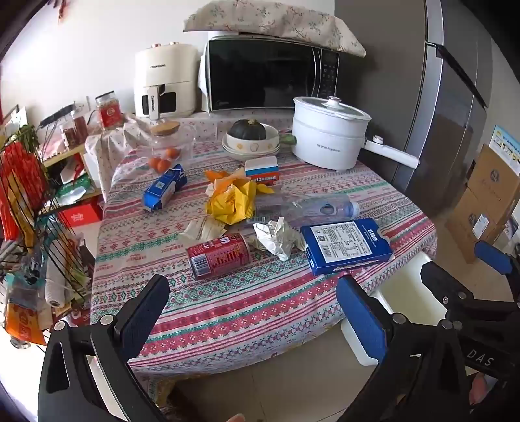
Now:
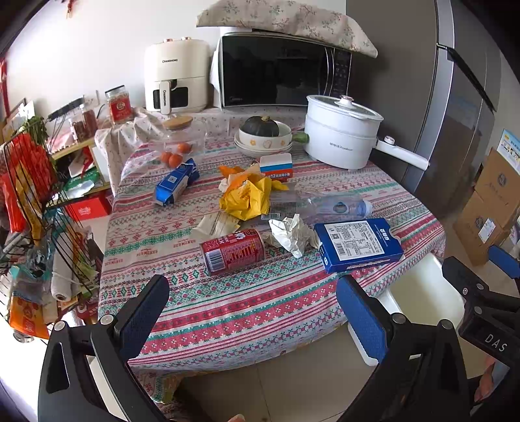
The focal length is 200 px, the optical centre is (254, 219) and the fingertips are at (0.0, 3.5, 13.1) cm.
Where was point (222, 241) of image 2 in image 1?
[207, 246]
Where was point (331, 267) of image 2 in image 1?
[317, 269]
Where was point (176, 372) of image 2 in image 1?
[168, 375]
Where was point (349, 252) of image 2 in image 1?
[336, 253]
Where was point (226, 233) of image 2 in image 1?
[212, 238]
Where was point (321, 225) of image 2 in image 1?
[308, 227]
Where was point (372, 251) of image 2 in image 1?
[359, 252]
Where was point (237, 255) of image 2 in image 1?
[222, 260]
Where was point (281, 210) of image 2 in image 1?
[266, 214]
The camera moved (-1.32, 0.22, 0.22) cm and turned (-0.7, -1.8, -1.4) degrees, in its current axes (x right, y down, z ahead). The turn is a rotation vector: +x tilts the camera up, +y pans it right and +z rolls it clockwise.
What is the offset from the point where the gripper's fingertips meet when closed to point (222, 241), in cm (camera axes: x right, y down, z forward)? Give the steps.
In image 1: (207, 246)
Lens distortion: small
With the camera's turn undone = (207, 246) rotated by (0.7, 1.8, 1.4) degrees = (213, 242)
Parallax in x = 213 - 222 = -9 px, too small to triangulate
Estimated depth ≈ 26.8 cm
Right of the camera = (x - centre x) × depth / focal length = (222 - 254) × 26.8 / 200 = -4.3 cm
Down from the camera = (y - centre y) × depth / focal length = (241 - 219) × 26.8 / 200 = 2.9 cm
From the fingertips = (right, down, depth) - fingertips = (-4.3, 2.9, 26.8) - (0.0, 3.5, 13.1) = (-4.3, -0.6, 13.7) cm
Between the fingers? no
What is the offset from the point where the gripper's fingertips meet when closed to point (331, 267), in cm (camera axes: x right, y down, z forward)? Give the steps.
In image 1: (317, 269)
Lens distortion: small
With the camera's turn undone = (317, 269) rotated by (0.7, 1.8, 1.4) degrees = (323, 269)
Parallax in x = 323 - 331 = -8 px, too small to triangulate
Estimated depth ≈ 27.3 cm
Right of the camera ≈ 11.2 cm
Down from the camera ≈ 7.1 cm
From the fingertips = (right, down, depth) - fingertips = (11.2, 7.1, 27.3) - (0.0, 3.5, 13.1) = (11.2, 3.6, 14.2) cm
Between the fingers? no
